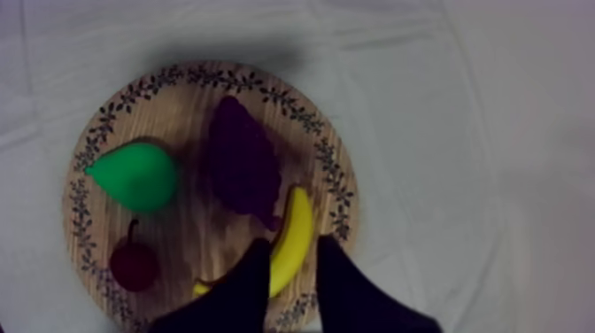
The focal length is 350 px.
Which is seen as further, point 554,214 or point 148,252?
point 554,214

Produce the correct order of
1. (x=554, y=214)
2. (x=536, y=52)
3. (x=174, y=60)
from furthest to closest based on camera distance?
(x=554, y=214) > (x=536, y=52) > (x=174, y=60)

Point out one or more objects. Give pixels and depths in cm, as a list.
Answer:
- banana (297, 217): 32.5 cm

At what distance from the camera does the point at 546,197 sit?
0.395 m

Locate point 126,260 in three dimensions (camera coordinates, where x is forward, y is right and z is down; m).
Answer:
(0.264, -0.159, 0.082)

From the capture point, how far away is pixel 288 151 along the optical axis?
0.347 metres

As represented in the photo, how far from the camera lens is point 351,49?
374mm

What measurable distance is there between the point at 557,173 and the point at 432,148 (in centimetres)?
18.5

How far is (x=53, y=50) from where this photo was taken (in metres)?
0.273

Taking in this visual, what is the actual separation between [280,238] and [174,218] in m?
0.105

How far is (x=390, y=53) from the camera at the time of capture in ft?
1.275

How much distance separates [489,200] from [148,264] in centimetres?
43.2

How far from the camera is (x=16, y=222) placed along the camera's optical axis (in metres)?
0.259

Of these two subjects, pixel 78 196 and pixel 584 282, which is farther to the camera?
pixel 584 282

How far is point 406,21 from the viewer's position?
1.304 ft

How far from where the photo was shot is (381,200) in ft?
1.257

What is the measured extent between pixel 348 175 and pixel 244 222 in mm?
118

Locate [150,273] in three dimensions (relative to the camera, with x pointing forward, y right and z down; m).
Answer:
(0.276, -0.140, 0.095)
